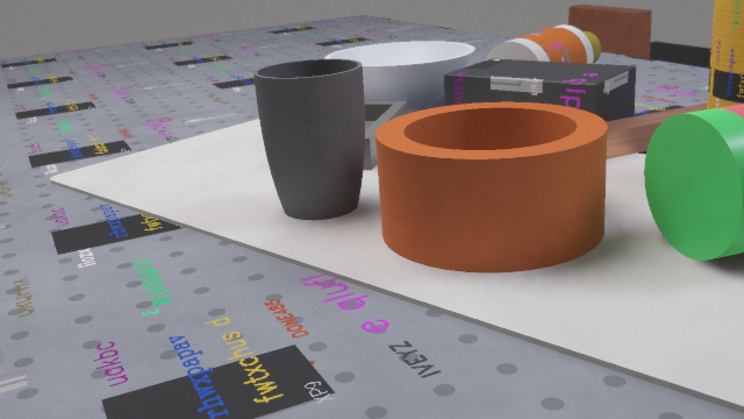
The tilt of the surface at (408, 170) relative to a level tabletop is 90°.
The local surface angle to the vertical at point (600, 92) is 0°.
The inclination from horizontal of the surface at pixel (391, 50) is 58°.
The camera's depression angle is 19°.
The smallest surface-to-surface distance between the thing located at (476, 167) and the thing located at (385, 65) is 20 centimeters.
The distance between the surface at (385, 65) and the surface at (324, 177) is 23 centimeters.
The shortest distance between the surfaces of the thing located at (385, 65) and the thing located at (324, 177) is 18 centimeters.
